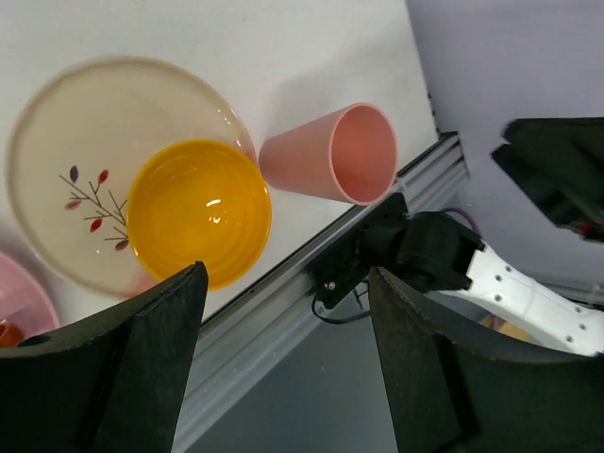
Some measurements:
Is it the yellow bowl or the pink plate at (25, 306) that's farther from the camera?

The yellow bowl sits farther back.

How long is the cup at (341, 156), in metres?

It's about 0.131 m long.

More than 0.05 m wide: is that true of the cup at (341, 156)? Yes or no?

yes

For the cream plate at (82, 141) and the cup at (341, 156), whose distance to the camera is larger?

The cup is more distant.

